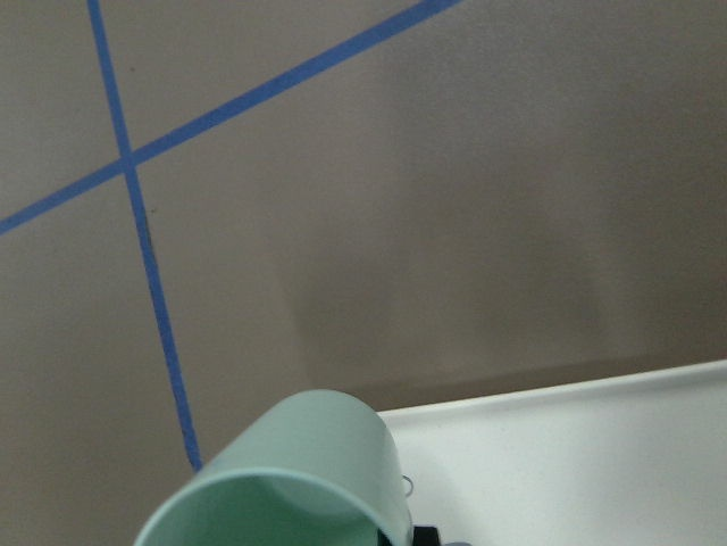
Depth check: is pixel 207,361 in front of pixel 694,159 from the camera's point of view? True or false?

false

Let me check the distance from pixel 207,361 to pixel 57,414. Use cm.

13.1 cm

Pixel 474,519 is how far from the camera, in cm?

26.4 cm

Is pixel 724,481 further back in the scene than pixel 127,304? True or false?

false

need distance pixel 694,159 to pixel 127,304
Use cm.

32.6 cm

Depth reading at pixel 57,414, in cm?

36.0 cm

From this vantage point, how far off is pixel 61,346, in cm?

35.8 cm

